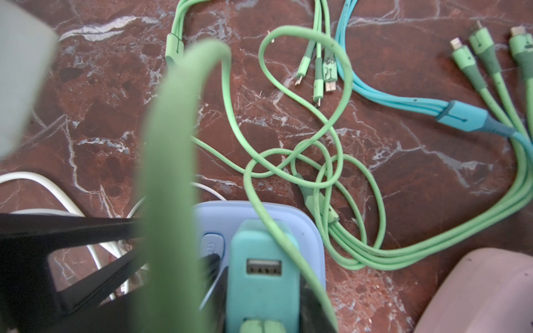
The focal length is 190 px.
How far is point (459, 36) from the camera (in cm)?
14.3
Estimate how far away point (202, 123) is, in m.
0.16
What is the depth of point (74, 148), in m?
0.18
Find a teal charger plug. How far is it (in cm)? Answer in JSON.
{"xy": [263, 273], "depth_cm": 6.6}
